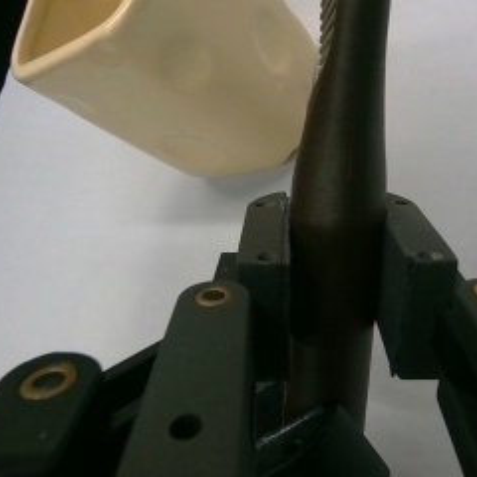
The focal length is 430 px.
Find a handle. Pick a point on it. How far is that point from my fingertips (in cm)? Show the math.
Where the fingertips would meet: at (331, 271), depth ≈ 11.2 cm
Handle: at (344, 199), depth ≈ 9.0 cm
Forward = object depth − fingertip depth = 9.0 − 11.2 = -2.2 cm
Right of the fingertips ≈ 0.1 cm
Down from the fingertips ≈ -1.7 cm
Straight-line distance = √(forward² + right² + down²) = √((-2.2)² + 0.1² + (-1.7)²) = 2.8 cm
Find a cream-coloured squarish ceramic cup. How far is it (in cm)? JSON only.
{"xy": [165, 82], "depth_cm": 15.9}
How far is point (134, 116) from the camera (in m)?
0.180
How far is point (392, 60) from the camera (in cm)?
21.2
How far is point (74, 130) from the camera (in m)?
0.367
